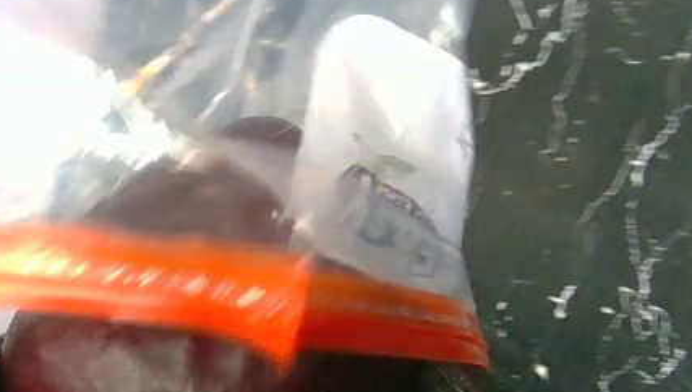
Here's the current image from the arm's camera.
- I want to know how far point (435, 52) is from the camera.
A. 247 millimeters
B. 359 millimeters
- B
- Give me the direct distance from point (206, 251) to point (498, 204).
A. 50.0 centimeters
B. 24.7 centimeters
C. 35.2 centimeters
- B
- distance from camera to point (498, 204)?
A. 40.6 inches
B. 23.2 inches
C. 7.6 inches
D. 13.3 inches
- D
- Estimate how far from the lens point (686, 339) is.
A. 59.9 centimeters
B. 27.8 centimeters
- B
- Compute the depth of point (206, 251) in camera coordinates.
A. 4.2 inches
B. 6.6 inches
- A
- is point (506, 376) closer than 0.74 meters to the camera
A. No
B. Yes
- B
